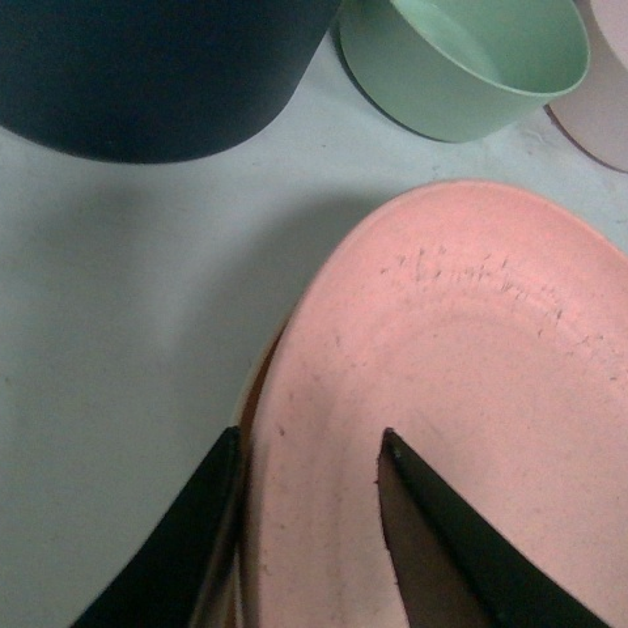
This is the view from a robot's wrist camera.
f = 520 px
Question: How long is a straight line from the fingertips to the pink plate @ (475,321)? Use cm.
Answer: The gap is 10.5 cm.

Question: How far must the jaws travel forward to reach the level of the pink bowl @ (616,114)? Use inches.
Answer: The pink bowl @ (616,114): 8.0 in.

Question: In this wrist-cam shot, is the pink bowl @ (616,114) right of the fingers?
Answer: yes

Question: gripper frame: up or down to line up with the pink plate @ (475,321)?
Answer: It's down in the gripper's frame.

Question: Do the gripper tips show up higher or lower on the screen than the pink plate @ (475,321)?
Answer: In the picture, the gripper tips appear lower than the pink plate @ (475,321).

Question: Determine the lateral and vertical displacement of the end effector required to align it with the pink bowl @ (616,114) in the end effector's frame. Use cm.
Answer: It's 17.7 cm right and 2.9 cm up in the gripper's frame.

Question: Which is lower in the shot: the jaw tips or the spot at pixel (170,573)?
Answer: In the shot, the spot at pixel (170,573) appears lower than the jaw tips.

